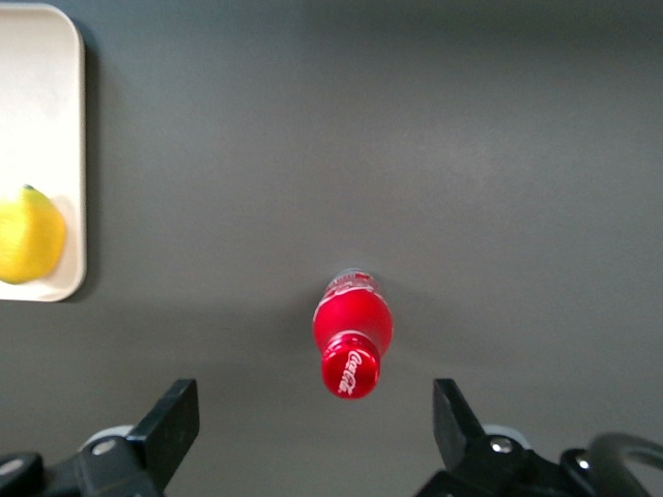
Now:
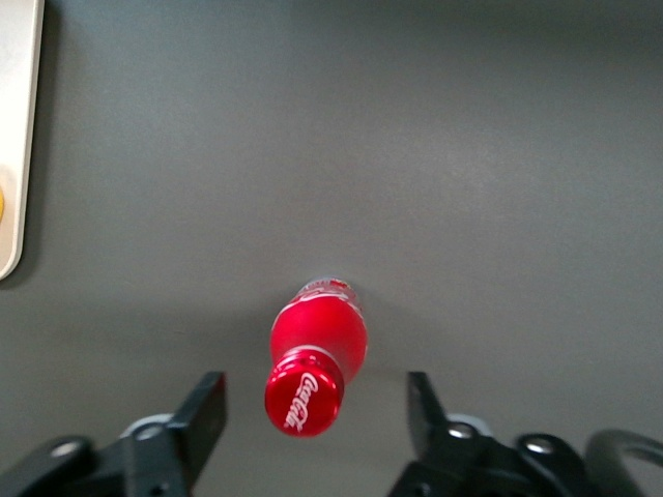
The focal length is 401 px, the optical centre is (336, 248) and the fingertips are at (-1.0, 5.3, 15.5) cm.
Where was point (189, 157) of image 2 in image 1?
[220, 174]
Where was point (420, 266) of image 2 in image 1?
[432, 254]
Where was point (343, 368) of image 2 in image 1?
[377, 346]
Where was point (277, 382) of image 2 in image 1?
[330, 359]
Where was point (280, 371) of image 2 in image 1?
[331, 351]
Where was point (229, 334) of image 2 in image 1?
[270, 327]
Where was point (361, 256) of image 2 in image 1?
[379, 249]
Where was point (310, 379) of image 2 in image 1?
[355, 355]
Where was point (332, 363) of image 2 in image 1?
[369, 343]
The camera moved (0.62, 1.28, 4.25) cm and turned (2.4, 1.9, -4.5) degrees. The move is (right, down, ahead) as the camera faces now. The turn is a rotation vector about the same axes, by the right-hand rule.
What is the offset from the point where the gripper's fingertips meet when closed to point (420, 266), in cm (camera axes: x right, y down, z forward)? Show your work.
Same point in image 1: (432, 254)
Lens distortion: small
Without the rotation = (432, 254) rotated by (-2.4, -1.9, 4.5) degrees = (417, 278)
Shift in y = 278 - 266 = 12 px
Pixels from centre = 278 - 248 = 30 px
Depth = (focal length · move down - pixels from centre · move ahead) / shift = (401 · 1.28 - 30 · 4.25) / 12 = (513.28 - 127.5) / 12 = 385.78 / 12 = 32.1 cm
Right of the camera = (x - centre x) · depth / focal length = (420 - 336) · 32.1 / 401 = 6.7 cm
Down from the camera = (y - centre y) · depth / focal length = (266 - 248) · 32.1 / 401 = 1.4 cm
Offset = (right, down, depth) - fingertips = (6.7, 1.4, 32.1) - (-1.0, 5.3, 15.5) = (7.7, -3.9, 16.6) cm
Between the fingers? no
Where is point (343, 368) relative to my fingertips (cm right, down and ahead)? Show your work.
Same point in image 1: (377, 346)
Lens distortion: small, but the parallax is too slight for a reliable depth
Depth ≈ 15.9 cm
Right of the camera = (x - centre x) · depth / focal length = (343 - 336) · 15.9 / 401 = 0.3 cm
Down from the camera = (y - centre y) · depth / focal length = (368 - 248) · 15.9 / 401 = 4.8 cm
Offset = (right, down, depth) - fingertips = (0.3, 4.8, 15.9) - (-1.0, 5.3, 15.5) = (1.3, -0.5, 0.4) cm
Between the fingers? yes
